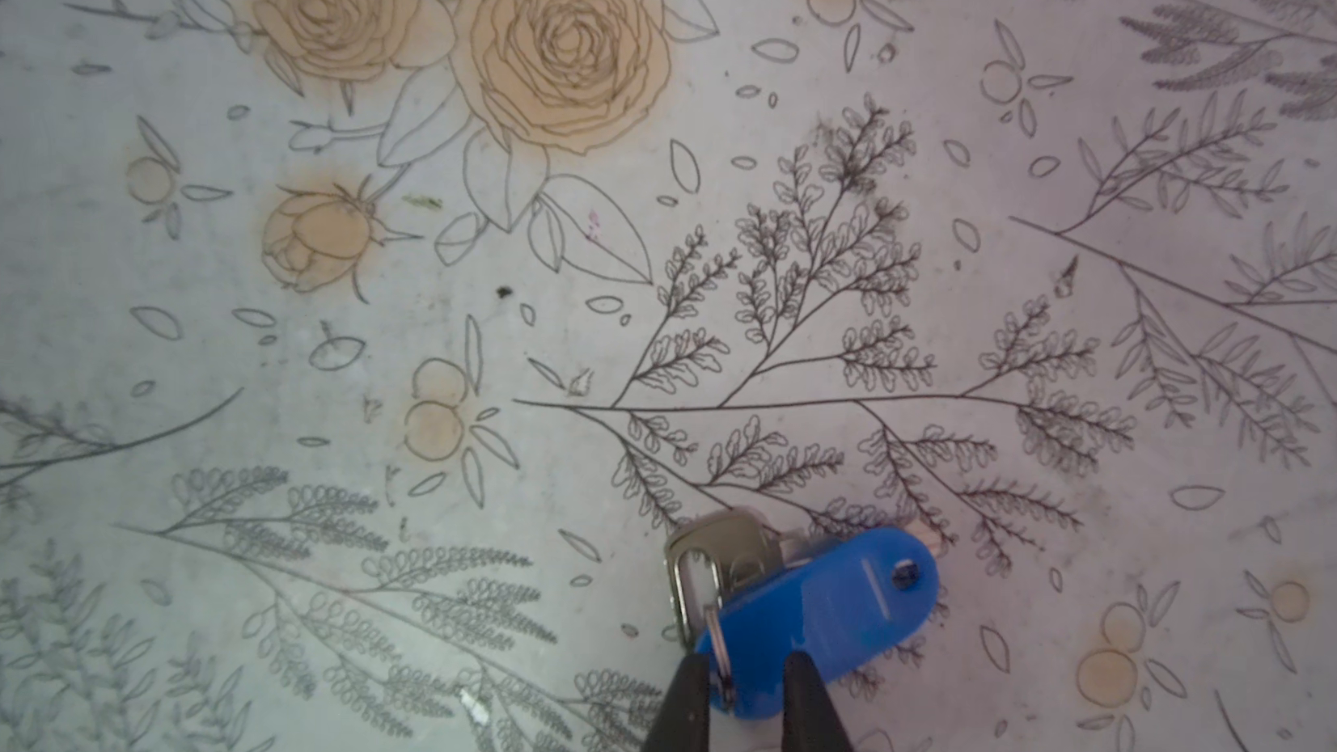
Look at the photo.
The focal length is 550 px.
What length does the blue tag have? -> 4.1 centimetres
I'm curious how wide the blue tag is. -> 2.0 centimetres
